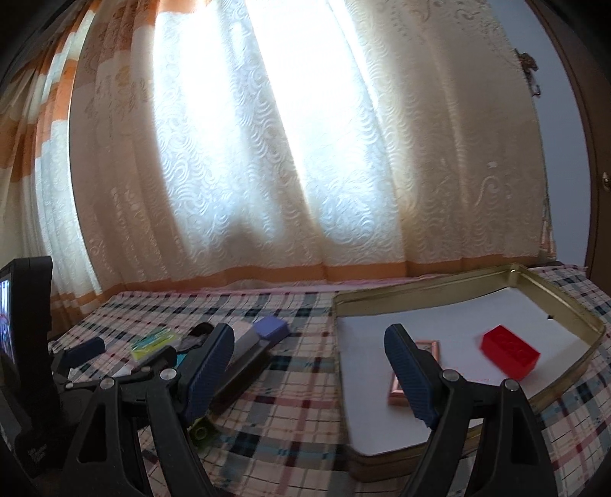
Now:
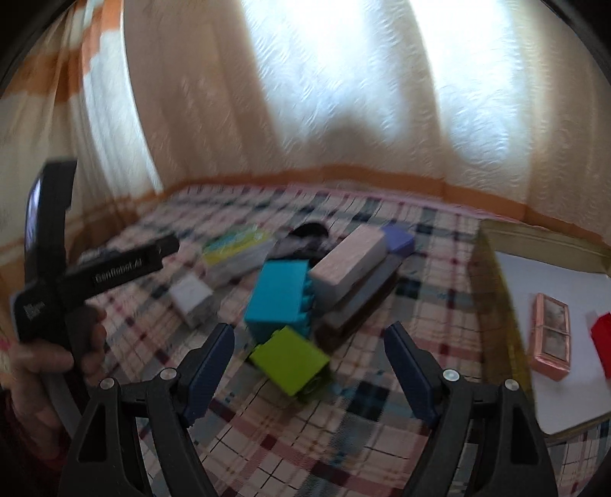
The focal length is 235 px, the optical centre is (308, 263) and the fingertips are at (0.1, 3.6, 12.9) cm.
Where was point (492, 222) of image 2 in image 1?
[347, 294]
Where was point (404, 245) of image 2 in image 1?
[276, 330]
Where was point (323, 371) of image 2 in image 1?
[205, 423]
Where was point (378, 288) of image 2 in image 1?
[246, 366]
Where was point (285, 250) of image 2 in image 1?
[187, 345]
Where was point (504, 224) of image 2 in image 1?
[358, 291]
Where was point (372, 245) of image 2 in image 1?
[241, 335]
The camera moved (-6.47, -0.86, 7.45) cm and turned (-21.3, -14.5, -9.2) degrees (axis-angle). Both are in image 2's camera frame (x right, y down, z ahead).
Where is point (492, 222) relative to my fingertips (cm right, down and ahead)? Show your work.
Same point in image 1: (347, 294)
Lens distortion: too large to triangulate
Depth by eye ≈ 17.2 cm
Right of the camera ≈ 17.7 cm
Down from the camera ≈ -3.9 cm
Offset = (right, down, depth) - fingertips = (17.7, -3.9, 17.2) - (0.1, 3.6, 12.9) = (17.6, -7.5, 4.3) cm
Would the fingertips close on that exact spot? no
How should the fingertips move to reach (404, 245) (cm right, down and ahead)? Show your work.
Same point in image 1: (276, 330)
Lens distortion: too large to triangulate
Depth by eye ≈ 21.6 cm
Right of the camera ≈ 9.4 cm
Down from the camera ≈ -1.8 cm
Offset = (right, down, depth) - fingertips = (9.4, -1.8, 21.6) - (0.1, 3.6, 12.9) = (9.3, -5.4, 8.7) cm
Would the fingertips close on that exact spot? no
